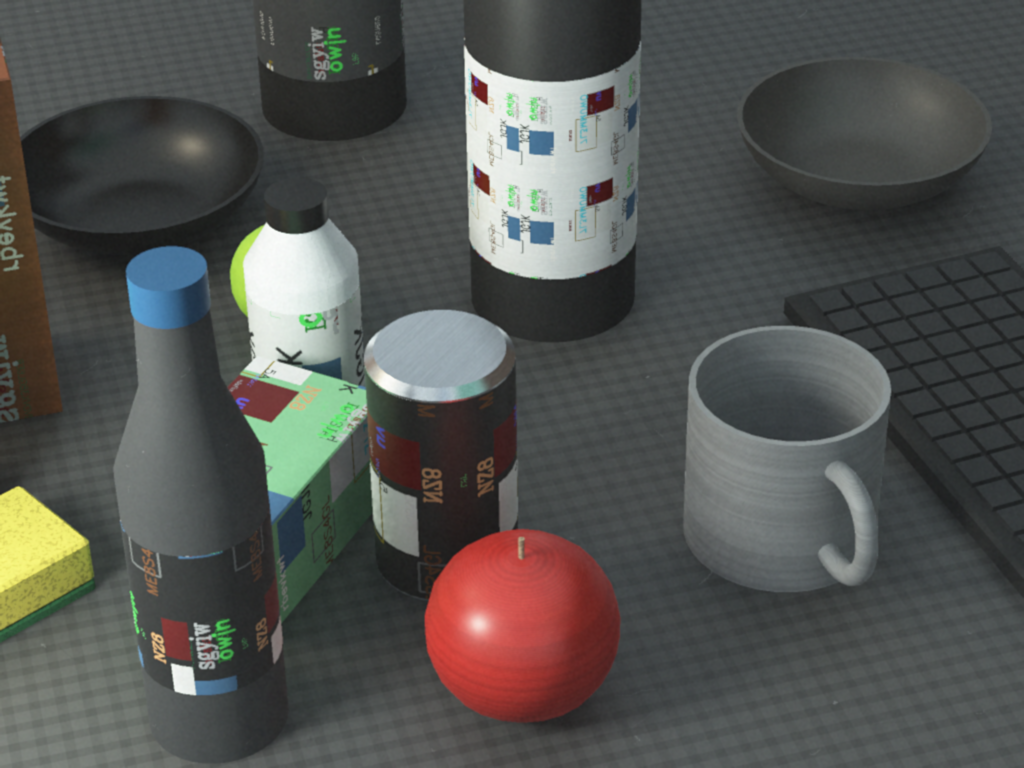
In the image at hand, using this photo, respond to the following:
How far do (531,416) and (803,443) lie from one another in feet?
0.644

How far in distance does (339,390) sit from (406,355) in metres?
0.094

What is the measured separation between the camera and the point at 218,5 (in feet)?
5.089

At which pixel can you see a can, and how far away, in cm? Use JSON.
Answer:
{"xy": [439, 441], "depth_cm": 102.2}

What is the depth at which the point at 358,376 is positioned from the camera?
118.1 centimetres

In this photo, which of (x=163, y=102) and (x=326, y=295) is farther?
(x=163, y=102)

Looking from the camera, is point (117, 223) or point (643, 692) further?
point (117, 223)

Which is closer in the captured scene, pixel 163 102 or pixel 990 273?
pixel 990 273

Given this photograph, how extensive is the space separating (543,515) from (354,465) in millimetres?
96

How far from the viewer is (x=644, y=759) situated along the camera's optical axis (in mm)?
1003

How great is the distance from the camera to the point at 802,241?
1.319 m

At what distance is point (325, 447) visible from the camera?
1080 millimetres

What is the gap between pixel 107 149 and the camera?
1.378m

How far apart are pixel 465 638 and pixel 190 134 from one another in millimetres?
499

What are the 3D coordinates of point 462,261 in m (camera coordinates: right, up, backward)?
(-0.027, 0.067, -1.307)

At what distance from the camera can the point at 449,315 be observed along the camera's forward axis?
105.3 cm

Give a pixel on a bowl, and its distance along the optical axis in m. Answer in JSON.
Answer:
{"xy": [138, 172], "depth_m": 1.376}

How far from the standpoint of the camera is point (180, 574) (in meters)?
0.941

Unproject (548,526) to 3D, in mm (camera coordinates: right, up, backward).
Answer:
(17, -67, -1125)
